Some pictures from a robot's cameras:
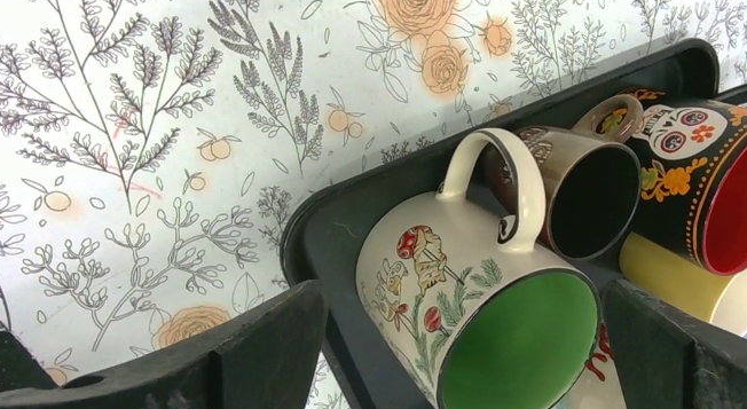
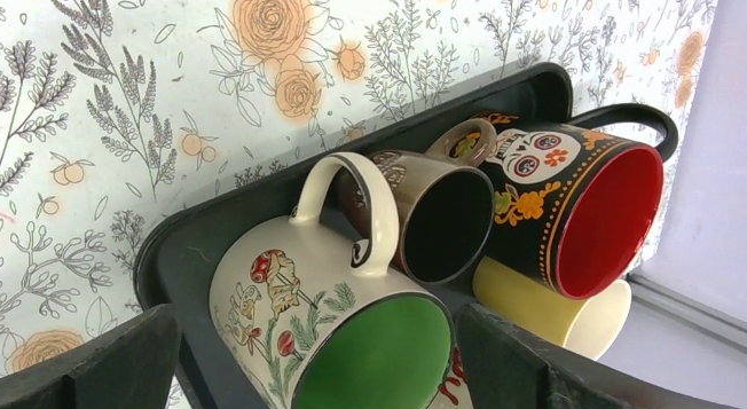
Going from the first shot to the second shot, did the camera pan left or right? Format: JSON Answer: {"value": "right"}
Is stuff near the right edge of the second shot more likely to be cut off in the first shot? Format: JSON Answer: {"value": "yes"}
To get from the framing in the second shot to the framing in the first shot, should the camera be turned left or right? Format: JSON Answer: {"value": "left"}
